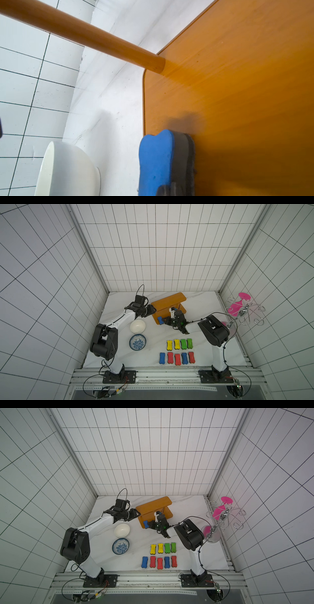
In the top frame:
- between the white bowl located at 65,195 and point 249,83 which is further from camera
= white bowl located at 65,195
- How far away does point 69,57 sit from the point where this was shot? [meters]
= 0.593
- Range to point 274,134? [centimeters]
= 7.7
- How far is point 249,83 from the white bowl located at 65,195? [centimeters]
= 21.2
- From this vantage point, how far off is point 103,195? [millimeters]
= 228
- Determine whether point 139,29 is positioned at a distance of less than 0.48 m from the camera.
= Yes.
